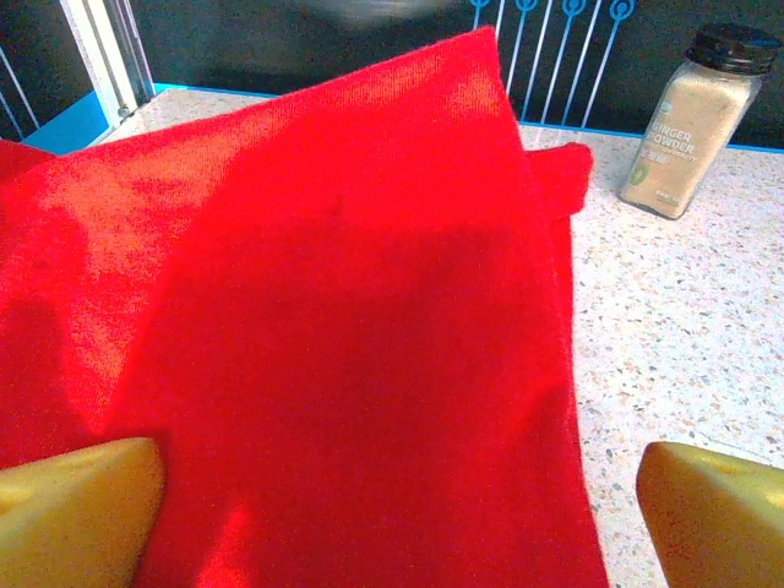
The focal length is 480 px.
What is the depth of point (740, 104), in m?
0.258
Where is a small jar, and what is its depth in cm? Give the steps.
Position in the image: (698, 116)
Edges: (662, 97), (730, 137)
Apparent size = √((730 − 662)² + (137 − 97)²) = 79 px
True size ≈ 4.4 cm
Depth = focal length × true size ÷ apparent size = 480 × 4.4 ÷ 79 = 26.7 cm
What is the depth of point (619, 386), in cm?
21.6
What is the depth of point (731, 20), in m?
0.364
